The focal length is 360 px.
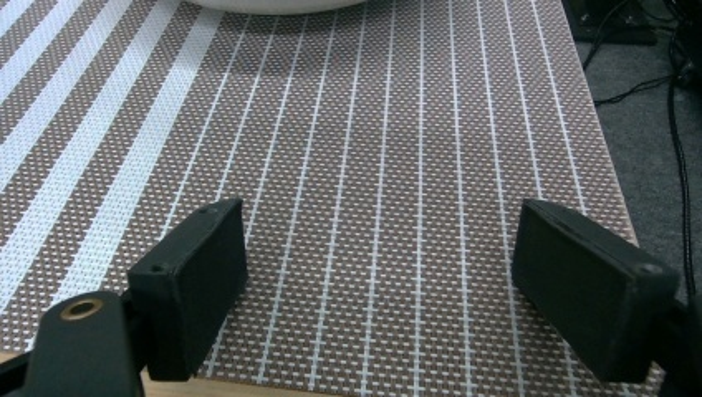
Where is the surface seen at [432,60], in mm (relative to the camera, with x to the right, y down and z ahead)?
(34, -56, 146)

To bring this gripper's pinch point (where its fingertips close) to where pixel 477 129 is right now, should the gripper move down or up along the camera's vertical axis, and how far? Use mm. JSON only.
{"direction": "up", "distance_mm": 31}

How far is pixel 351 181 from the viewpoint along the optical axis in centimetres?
11.7

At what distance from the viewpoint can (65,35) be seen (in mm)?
156

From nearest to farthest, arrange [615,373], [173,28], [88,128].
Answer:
[615,373] < [88,128] < [173,28]

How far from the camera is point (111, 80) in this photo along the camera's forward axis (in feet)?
0.46

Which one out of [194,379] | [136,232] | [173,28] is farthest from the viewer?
[173,28]

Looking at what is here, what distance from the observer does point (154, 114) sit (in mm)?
132

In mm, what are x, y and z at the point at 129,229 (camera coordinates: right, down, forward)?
(-67, 9, 109)

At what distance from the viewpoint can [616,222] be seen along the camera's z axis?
0.357 feet

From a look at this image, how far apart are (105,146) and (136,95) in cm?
2.5

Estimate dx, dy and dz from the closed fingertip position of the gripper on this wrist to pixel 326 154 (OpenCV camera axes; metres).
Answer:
(-0.017, -0.021, 0.010)

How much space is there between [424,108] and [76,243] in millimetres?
122

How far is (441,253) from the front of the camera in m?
0.10

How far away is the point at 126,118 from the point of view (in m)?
0.13

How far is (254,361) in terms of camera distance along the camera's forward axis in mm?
90

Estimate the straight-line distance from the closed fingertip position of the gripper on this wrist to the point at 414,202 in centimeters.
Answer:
1.3

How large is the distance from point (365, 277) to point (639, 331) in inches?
2.39

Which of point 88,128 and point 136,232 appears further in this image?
point 88,128

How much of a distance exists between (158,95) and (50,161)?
4.2 cm

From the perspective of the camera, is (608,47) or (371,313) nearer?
(371,313)

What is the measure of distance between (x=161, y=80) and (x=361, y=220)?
100mm

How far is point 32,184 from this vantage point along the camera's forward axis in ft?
0.39

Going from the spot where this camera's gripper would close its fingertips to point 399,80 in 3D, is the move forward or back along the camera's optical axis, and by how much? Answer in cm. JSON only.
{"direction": "forward", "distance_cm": 2.8}

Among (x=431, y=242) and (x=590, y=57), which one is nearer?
(x=431, y=242)

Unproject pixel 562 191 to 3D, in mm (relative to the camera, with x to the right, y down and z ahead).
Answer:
(68, -2, 115)

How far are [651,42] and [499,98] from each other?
1.46 metres
